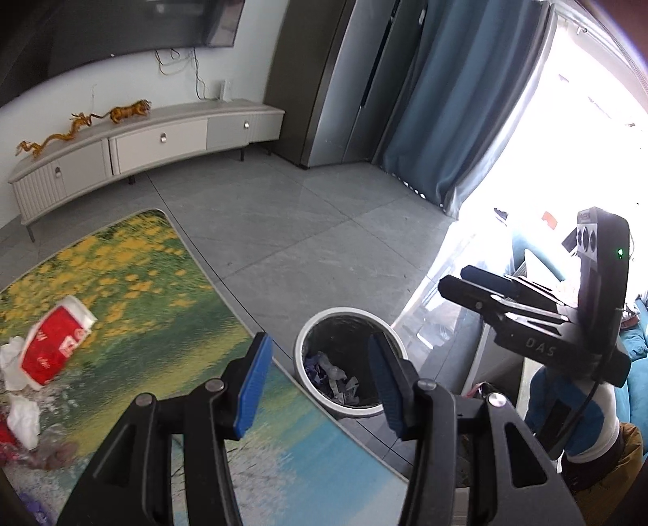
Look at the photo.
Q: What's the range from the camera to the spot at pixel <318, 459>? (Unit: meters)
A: 0.176 meters
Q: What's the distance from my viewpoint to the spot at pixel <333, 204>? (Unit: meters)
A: 1.419 meters
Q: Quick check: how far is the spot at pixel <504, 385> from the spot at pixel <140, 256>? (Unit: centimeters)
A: 87.5 centimeters
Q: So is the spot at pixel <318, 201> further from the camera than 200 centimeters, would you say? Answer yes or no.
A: no
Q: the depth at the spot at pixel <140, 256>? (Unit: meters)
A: 0.275 meters
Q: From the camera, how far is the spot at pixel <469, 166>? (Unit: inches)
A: 61.8 inches
